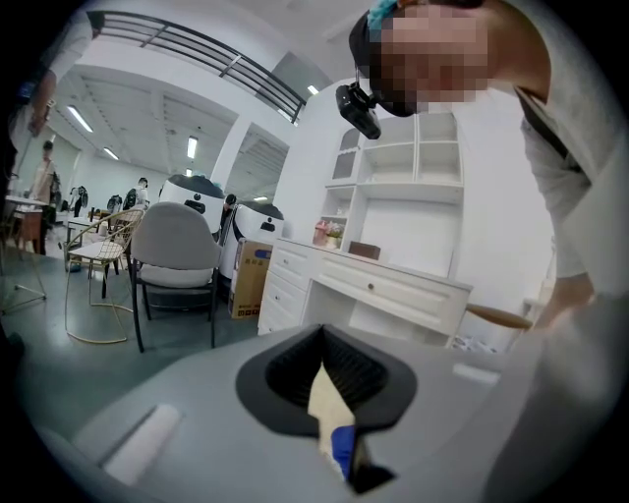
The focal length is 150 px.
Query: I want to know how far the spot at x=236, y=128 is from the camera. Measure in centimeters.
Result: 158.7 centimeters.
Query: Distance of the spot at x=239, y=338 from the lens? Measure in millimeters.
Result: 882 millimeters.
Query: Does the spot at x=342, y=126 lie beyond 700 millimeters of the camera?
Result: Yes.
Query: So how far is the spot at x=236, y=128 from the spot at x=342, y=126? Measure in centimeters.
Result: 149.4 centimeters.
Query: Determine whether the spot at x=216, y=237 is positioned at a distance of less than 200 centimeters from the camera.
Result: Yes.
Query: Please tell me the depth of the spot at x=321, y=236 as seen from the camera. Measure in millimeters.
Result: 1068 millimeters.
